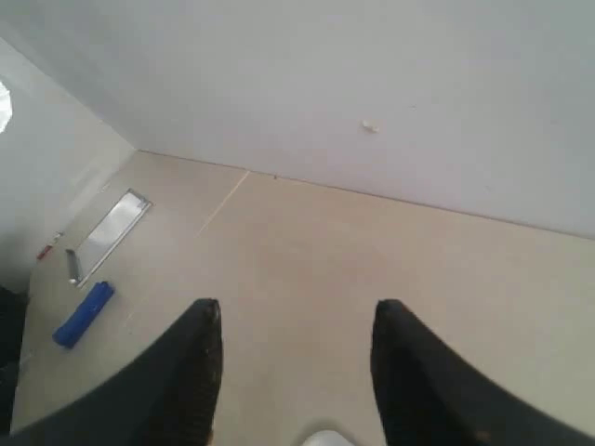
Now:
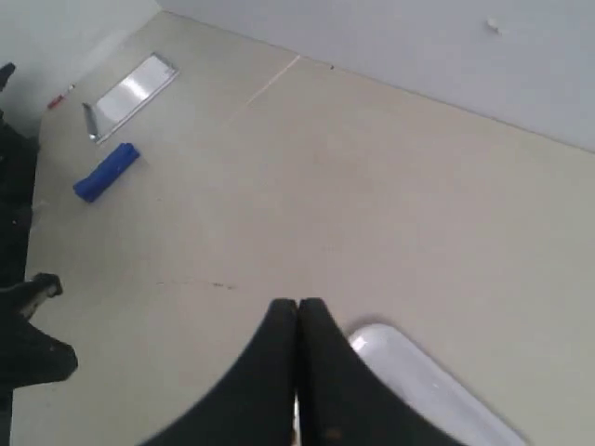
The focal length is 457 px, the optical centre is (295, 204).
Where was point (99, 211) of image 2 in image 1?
[77, 356]
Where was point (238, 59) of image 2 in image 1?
[199, 182]
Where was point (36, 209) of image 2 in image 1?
[23, 364]
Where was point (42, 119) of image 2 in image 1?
[32, 272]
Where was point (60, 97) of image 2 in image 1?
[49, 246]
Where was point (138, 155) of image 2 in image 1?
[112, 292]
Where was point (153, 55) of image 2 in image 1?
[129, 191]
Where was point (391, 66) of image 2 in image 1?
[316, 169]
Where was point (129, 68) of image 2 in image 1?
[108, 207]
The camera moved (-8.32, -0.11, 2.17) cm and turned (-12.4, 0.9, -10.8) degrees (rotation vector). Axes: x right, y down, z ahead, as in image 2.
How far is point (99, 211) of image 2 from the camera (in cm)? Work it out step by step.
Match in image 1: (77, 356)
Lens distortion: small
With the camera's turn undone = (77, 356) rotated by (12.4, -0.9, 10.8) degrees = (62, 211)
Parallax in x = 62 - 99 = -37 px
Pixels from centre = 62 - 295 = -233 px
Depth = (focal length * move right - pixels from centre * move ahead) / parallax = (457 * (-8.32) - (-233) * 2.17) / (-37) = (-3802.24 - (-505.61)) / (-37) = -3296.63 / (-37) = 89.1 cm
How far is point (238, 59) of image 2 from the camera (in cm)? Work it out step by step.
Match in image 1: (199, 182)
Lens distortion: small
With the camera's turn undone = (199, 182) rotated by (12.4, -0.9, 10.8) degrees = (203, 61)
Parallax in x = 203 - 238 = -35 px
Pixels from centre = 203 - 295 = -92 px
Depth = (focal length * move right - pixels from centre * move ahead) / parallax = (457 * (-8.32) - (-92) * 2.17) / (-35) = (-3802.24 - (-199.64)) / (-35) = -3602.6 / (-35) = 102.9 cm
